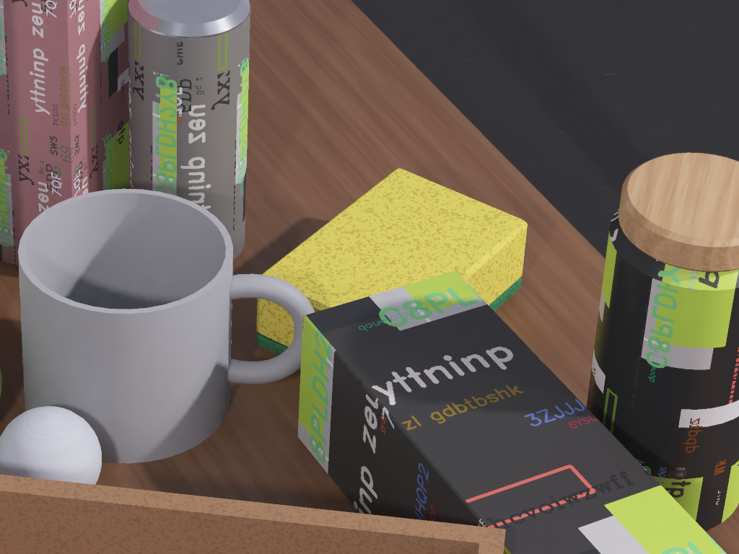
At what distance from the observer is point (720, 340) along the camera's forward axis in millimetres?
951

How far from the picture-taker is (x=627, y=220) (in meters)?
0.95

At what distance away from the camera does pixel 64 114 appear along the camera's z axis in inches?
42.60

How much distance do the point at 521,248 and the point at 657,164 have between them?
0.570ft

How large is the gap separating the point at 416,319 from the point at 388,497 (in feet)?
0.25

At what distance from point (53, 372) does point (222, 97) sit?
151mm

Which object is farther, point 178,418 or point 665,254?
point 178,418

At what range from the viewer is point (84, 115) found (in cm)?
109.4

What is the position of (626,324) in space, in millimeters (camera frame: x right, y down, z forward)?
(99, 18, 961)

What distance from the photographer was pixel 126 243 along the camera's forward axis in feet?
3.53

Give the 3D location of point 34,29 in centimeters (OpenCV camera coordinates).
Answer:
(-14.3, -10.5, 106.3)

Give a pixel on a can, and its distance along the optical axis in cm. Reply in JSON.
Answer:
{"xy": [191, 104], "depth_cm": 108.5}

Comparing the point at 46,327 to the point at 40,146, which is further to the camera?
the point at 40,146

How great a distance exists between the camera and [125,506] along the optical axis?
905 mm

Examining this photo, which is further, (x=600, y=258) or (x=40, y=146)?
(x=600, y=258)

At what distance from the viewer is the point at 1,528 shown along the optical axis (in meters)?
0.92

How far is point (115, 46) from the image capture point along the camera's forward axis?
3.625 feet

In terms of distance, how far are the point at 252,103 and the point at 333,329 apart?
0.28 metres

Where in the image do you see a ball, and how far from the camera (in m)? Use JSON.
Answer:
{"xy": [50, 446], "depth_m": 0.984}
